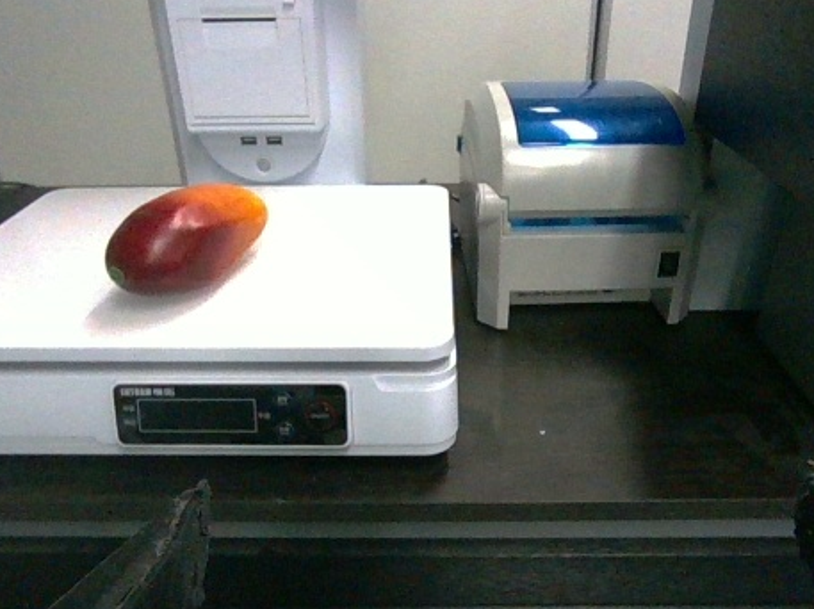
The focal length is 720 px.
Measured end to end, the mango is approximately 10.2 cm.
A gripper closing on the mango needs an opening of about 6.4 cm.
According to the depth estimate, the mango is 41.8 cm from the camera.
